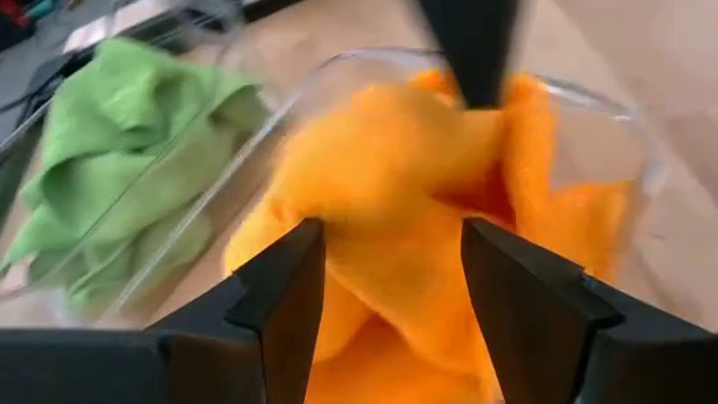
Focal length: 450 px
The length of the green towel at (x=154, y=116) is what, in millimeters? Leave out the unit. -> 190
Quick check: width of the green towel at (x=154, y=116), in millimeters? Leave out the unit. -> 112
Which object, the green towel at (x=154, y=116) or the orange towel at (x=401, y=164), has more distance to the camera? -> green towel
